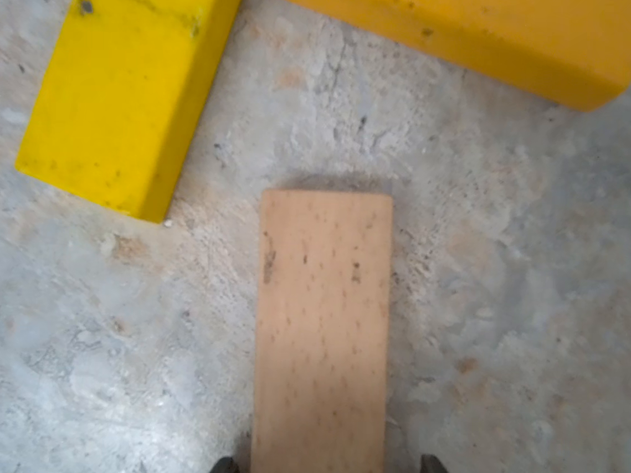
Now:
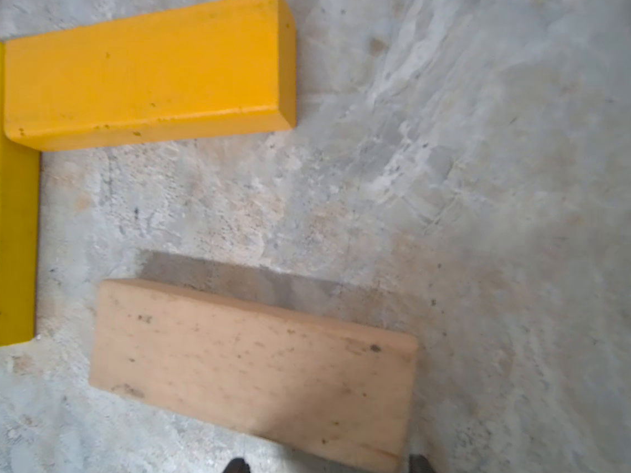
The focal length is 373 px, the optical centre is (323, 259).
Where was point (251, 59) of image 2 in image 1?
[618, 18]
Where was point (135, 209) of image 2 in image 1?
[362, 117]
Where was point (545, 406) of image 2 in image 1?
out of view
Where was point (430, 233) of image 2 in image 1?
out of view
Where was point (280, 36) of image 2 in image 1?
out of view
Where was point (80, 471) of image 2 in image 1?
[184, 409]
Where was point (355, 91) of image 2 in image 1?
out of view
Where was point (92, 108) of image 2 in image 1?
out of view
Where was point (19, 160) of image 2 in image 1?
out of view
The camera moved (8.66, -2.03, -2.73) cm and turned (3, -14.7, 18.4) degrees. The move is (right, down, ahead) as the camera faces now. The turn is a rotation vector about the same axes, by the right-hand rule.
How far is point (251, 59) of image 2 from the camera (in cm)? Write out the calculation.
Same point in image 1: (618, 18)
Lens distortion: small, but non-square pixels can throw off triangulation
Depth by eye ≈ 9.8 cm
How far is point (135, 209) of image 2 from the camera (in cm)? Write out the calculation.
Same point in image 1: (362, 117)
Lens distortion: small, but non-square pixels can throw off triangulation
Depth by eye ≈ 12.3 cm
